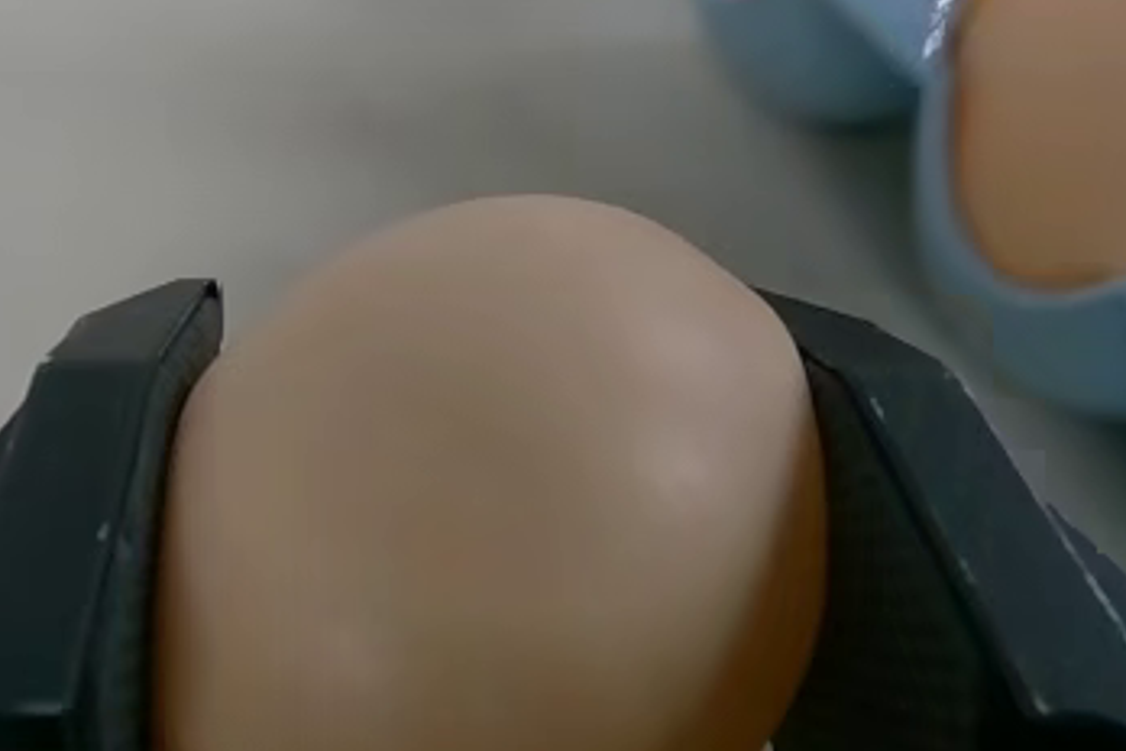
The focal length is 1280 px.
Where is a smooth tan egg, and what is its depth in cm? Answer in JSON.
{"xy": [490, 581], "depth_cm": 6.7}
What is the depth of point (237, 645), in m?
0.068
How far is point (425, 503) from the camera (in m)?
0.068
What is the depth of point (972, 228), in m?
0.128
